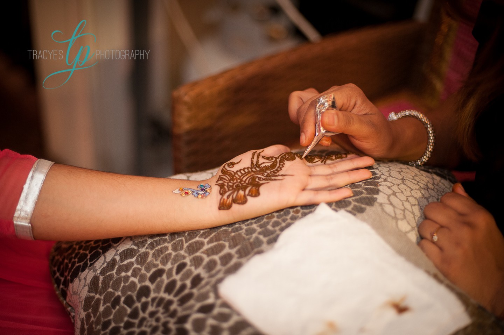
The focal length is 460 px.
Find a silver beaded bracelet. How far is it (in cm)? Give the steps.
Position in the image: (427, 128)
Edges: (407, 109), (429, 157)
Apparent size = √((429 − 407)² + (157 − 109)²) = 53 px
True size ≈ 5.8 cm
Distance from the camera = focal length × true size ÷ apparent size = 460 × 5.8 ÷ 53 = 50.3 cm
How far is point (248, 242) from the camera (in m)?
0.37
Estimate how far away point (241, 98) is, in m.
0.59
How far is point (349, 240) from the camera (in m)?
0.36
